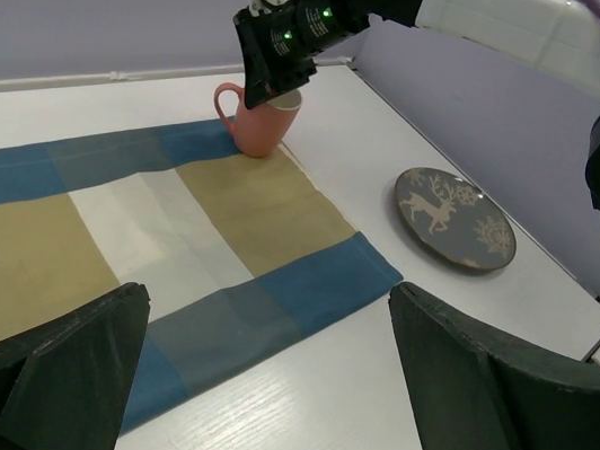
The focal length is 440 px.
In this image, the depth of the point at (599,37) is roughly 33.2 cm.
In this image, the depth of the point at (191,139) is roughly 63.4 cm.
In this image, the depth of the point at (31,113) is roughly 56.7 cm.
